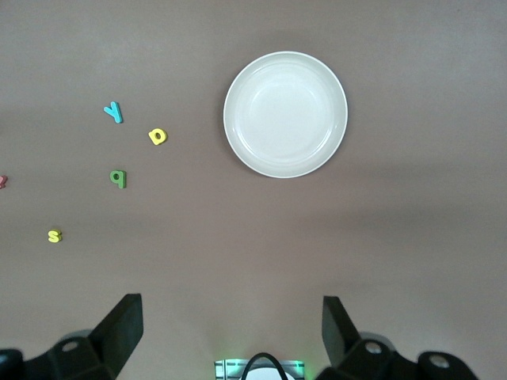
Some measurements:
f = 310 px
* **remaining stroke from fingertips to the beige plate at (285, 115):** 36.1 cm
* **Cam-frame gripper up/down to face the beige plate at (285, 115):** up
* **the beige plate at (285, 115) left/right from fingers:** 6.4 cm to the right
